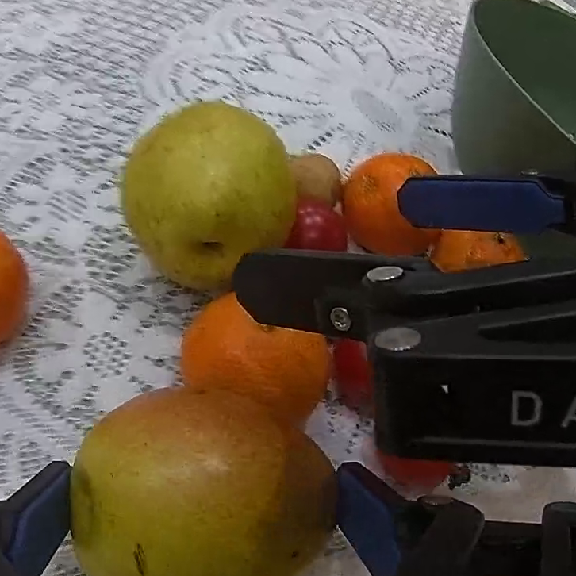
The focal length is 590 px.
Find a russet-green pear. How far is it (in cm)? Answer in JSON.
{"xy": [199, 501], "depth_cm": 11.4}
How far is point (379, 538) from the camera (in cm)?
10.9
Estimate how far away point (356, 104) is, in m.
0.303
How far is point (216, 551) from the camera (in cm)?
11.3
